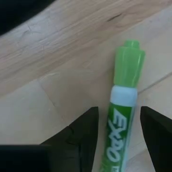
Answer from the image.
Which way and how far, on each of its three axes, should the hand travel to reach the light-green cap seen at x=127, y=71 (mm)?
Right 2 mm, up 33 mm and back 9 mm.

